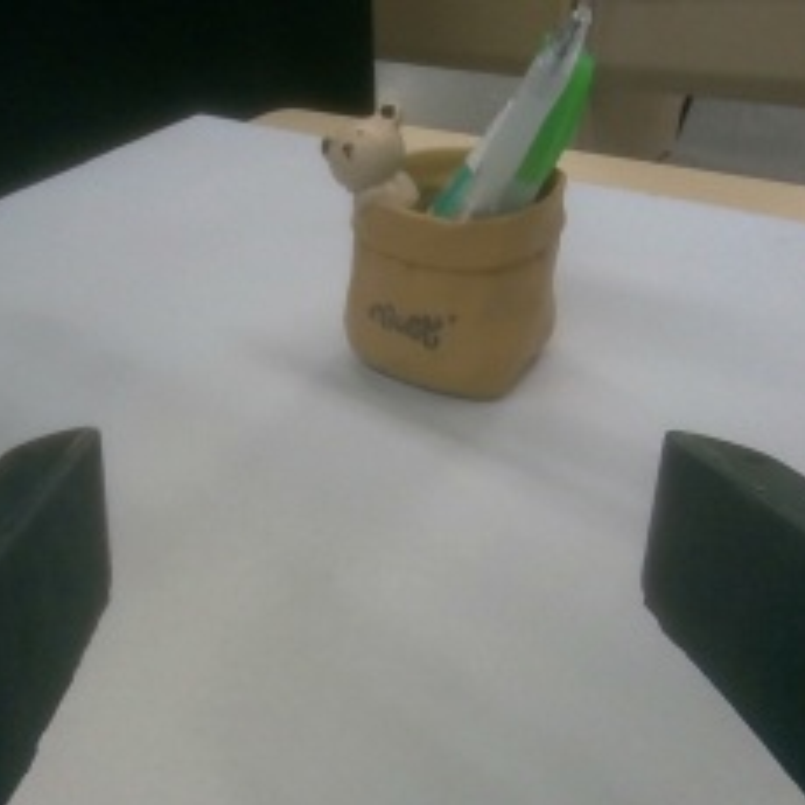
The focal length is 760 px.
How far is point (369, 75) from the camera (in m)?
1.341
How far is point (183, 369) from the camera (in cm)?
34.5
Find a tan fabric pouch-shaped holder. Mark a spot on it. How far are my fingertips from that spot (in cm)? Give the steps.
Where the fingertips would meet: at (366, 464), depth ≈ 11.2 cm
Tan fabric pouch-shaped holder: at (449, 306), depth ≈ 27.5 cm
Ahead = object depth - fingertip depth = 27.5 - 11.2 = 16.3 cm
Right of the fingertips ≈ 4.3 cm
Down from the fingertips ≈ -4.8 cm
Total distance = sqrt(ahead^2 + right^2 + down^2) = sqrt(16.3^2 + 4.3^2 + (-4.8)^2) = 17.5 cm
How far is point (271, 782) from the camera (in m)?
0.190
